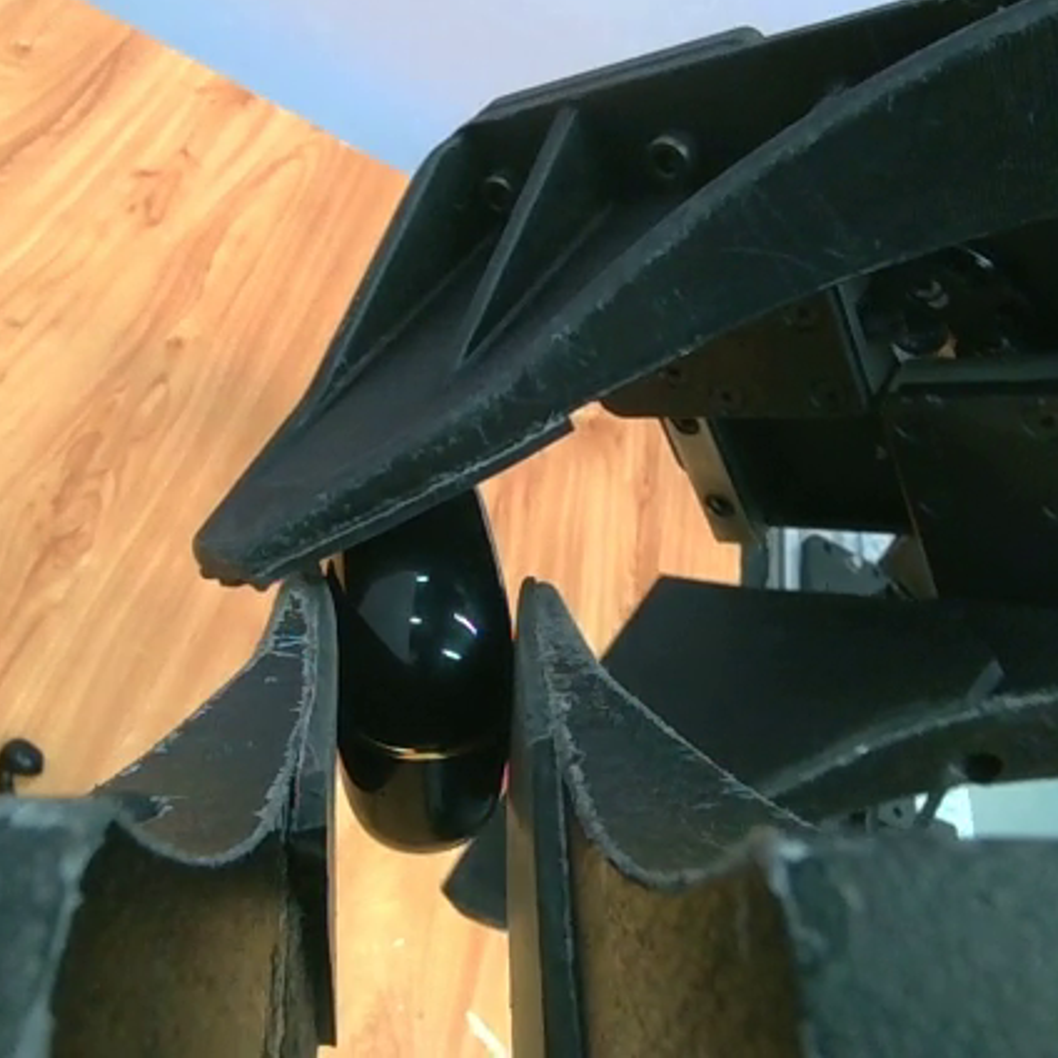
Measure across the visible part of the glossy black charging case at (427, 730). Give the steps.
Physical span ≈ 4.1 cm
Endpoints: (413, 518), (436, 852)
Span in pixels = √((436 − 413)² + (852 − 518)²) = 335 px
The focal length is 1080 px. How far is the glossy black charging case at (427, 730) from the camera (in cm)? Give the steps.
Depth = focal length × physical span ÷ span in pixels = 1080 × 4.1 ÷ 335 = 13.2 cm
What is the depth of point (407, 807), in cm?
13.0
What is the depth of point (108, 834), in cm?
4.0
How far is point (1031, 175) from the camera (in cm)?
11.0
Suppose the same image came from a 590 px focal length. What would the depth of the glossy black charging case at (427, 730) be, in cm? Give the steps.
Depth = focal length × physical span ÷ span in pixels = 590 × 4.1 ÷ 335 = 7.2 cm
